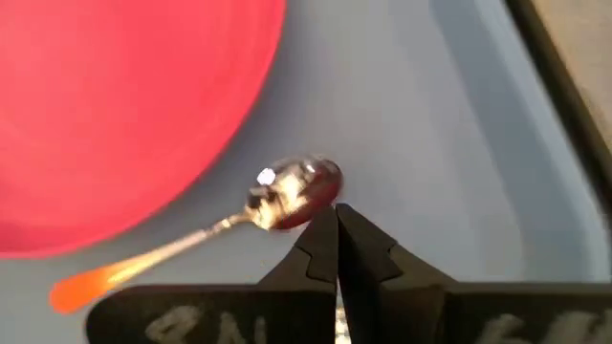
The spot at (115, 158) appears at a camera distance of 16.3 cm.
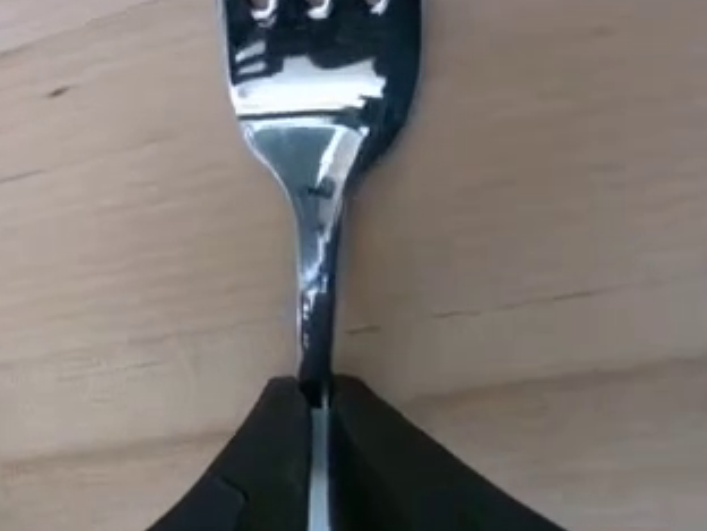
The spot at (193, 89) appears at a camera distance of 9.4 cm.
